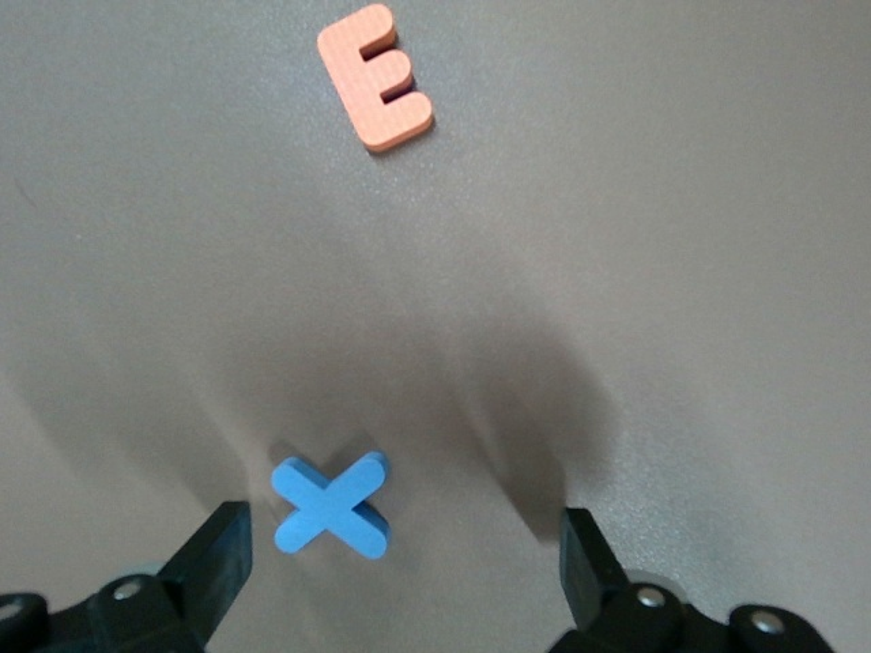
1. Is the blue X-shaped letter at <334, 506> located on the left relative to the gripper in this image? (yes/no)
yes
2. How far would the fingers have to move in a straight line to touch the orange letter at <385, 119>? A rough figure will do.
12 centimeters
